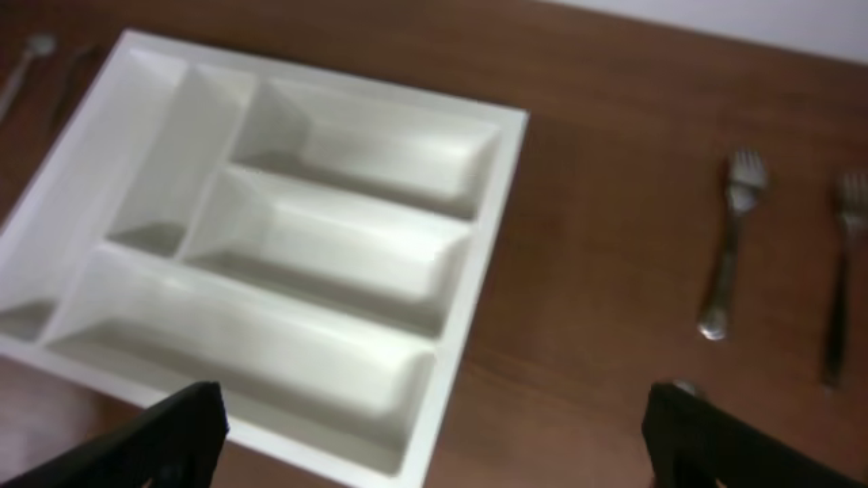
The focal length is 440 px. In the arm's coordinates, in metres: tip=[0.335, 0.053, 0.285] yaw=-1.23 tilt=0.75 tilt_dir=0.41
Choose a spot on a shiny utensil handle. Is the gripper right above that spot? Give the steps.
Shiny utensil handle: at (836, 336)
Where the gripper would land: (454, 393)
Error right in the picture ≈ 0.317 m
Error up in the picture ≈ 0.045 m
Picture right, in the arm's axes = (cos(yaw), sin(yaw)) = (cos(-1.23), sin(-1.23)) = (0.334, -0.942)
Picture up, in the arm's axes = (-sin(yaw), cos(yaw)) = (0.942, 0.334)
Move = error right × picture right + error up × picture up = 0.317 × (0.334, -0.942) + 0.045 × (0.942, 0.334) = (0.148, -0.284) m
Target = tip + move = (0.335, 0.053) + (0.148, -0.284) = (0.483, -0.231) m
Length of the move = √(0.148² + (-0.284)²) = 0.320 m
Lined up (within 0.02 m)? 0.320 ≥ 0.02, so no
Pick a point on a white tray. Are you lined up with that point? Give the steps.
White tray: at (251, 229)
Where the gripper would land: (454, 393)
Error right in the picture ≈ -0.199 m
Error up in the picture ≈ 0.153 m
Picture right, in the arm's axes = (cos(yaw), sin(yaw)) = (cos(-1.23), sin(-1.23)) = (0.334, -0.942)
Picture up, in the arm's axes = (-sin(yaw), cos(yaw)) = (0.942, 0.334)
Move = error right × picture right + error up × picture up = -0.199 × (0.334, -0.942) + 0.153 × (0.942, 0.334) = (0.078, 0.239) m
Target = tip + move = (0.335, 0.053) + (0.078, 0.239) = (0.413, 0.292) m
Length of the move = √(0.078² + 0.239²) = 0.251 m
Lined up (within 0.02 m)? 0.251 ≥ 0.02, so no
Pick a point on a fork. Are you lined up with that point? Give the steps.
Fork: at (749, 176)
Where the gripper would land: (454, 393)
Error right in the picture ≈ 0.277 m
Error up in the picture ≈ 0.191 m
Picture right, in the arm's axes = (cos(yaw), sin(yaw)) = (cos(-1.23), sin(-1.23)) = (0.334, -0.942)
Picture up, in the arm's axes = (-sin(yaw), cos(yaw)) = (0.942, 0.334)
Move = error right × picture right + error up × picture up = 0.277 × (0.334, -0.942) + 0.191 × (0.942, 0.334) = (0.272, -0.197) m
Target = tip + move = (0.335, 0.053) + (0.272, -0.197) = (0.607, -0.144) m
Length of the move = √(0.272² + (-0.197)²) = 0.336 m
Lined up (within 0.02 m)? 0.336 ≥ 0.02, so no
